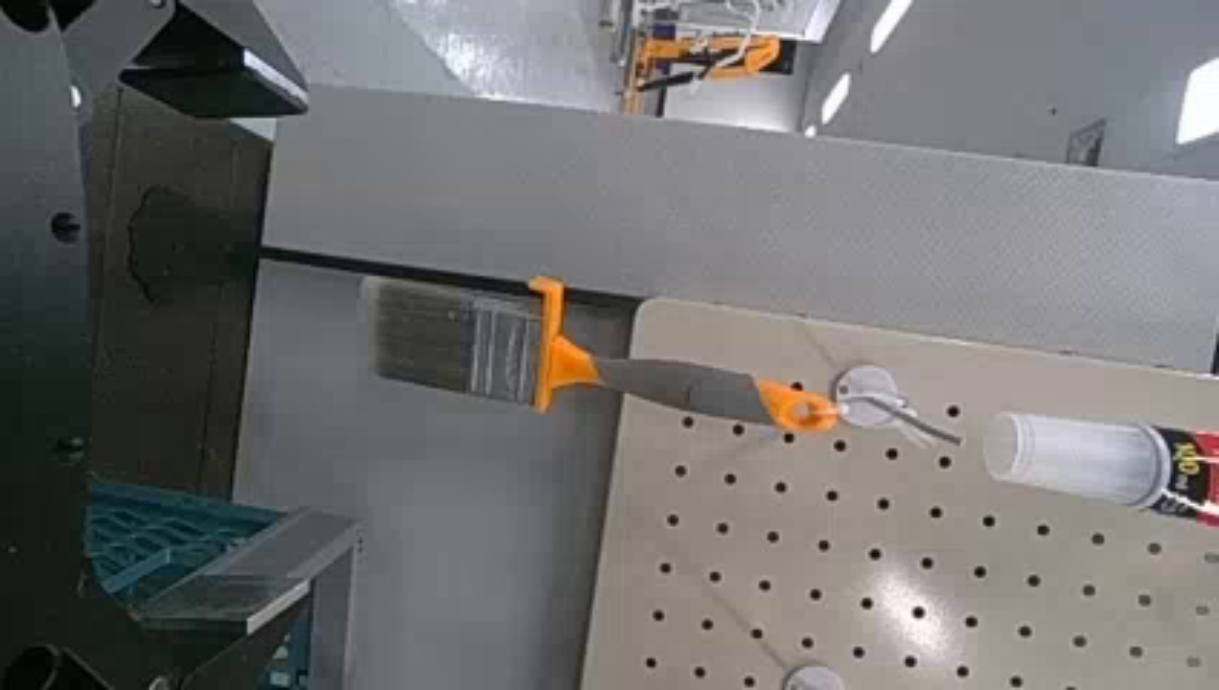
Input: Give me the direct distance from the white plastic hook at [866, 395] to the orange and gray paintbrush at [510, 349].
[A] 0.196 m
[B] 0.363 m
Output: [A] 0.196 m
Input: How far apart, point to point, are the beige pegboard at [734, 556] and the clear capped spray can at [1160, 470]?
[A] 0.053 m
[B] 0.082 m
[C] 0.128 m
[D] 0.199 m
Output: [D] 0.199 m
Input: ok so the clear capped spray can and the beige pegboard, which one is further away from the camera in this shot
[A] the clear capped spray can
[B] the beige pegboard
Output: [B] the beige pegboard
